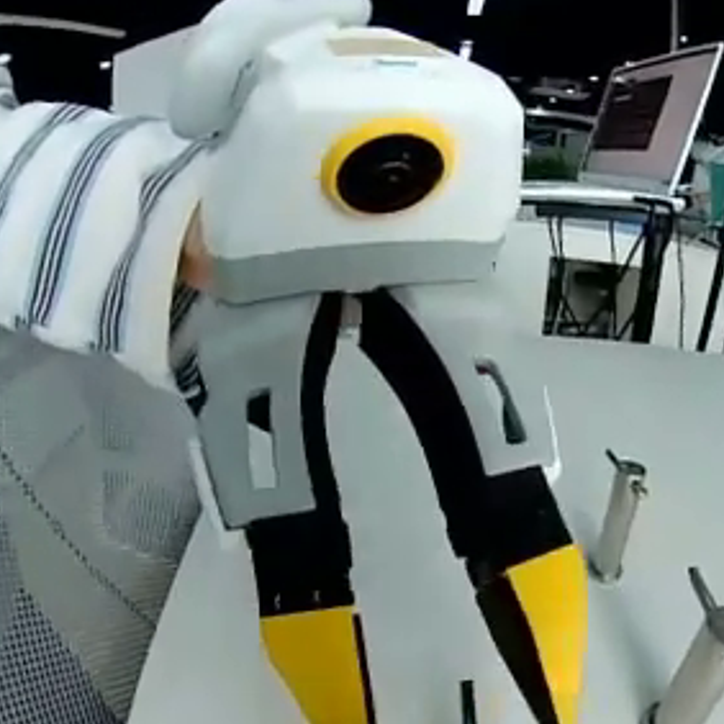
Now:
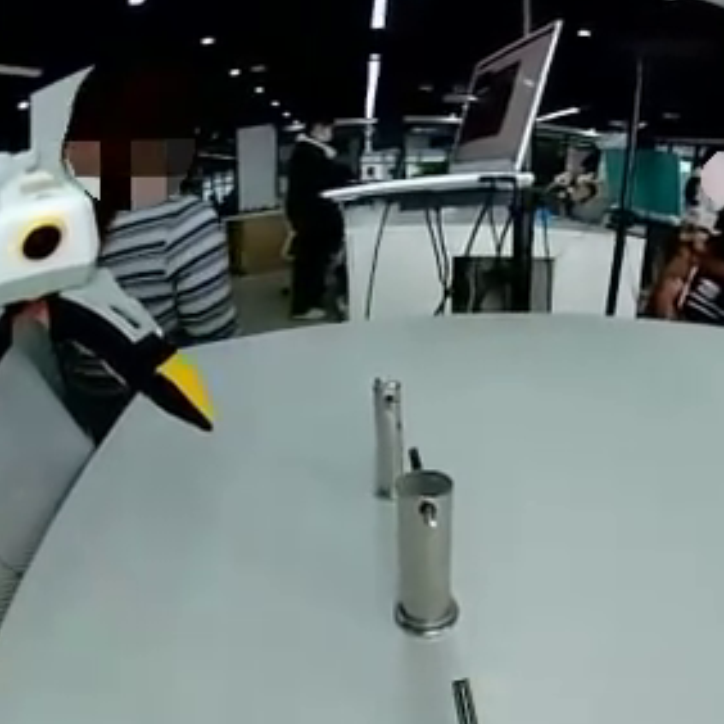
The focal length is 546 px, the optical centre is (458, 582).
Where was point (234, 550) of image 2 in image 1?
[441, 631]
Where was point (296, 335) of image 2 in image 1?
hidden
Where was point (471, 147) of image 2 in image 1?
[606, 157]
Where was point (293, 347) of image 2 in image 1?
hidden
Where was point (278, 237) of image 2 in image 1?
hidden
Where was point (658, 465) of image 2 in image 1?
out of view
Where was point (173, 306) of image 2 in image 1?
hidden
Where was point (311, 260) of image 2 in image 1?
hidden
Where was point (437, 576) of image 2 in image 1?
[708, 712]
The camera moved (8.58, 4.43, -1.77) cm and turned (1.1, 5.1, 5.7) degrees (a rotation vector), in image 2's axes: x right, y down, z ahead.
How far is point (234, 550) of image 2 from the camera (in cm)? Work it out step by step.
In image 1: (441, 631)
Lens distortion: too large to triangulate
Estimated depth: about 25.8 cm
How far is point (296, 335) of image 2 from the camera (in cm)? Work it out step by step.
In image 1: hidden, so can't triangulate
Estimated depth: about 54.5 cm
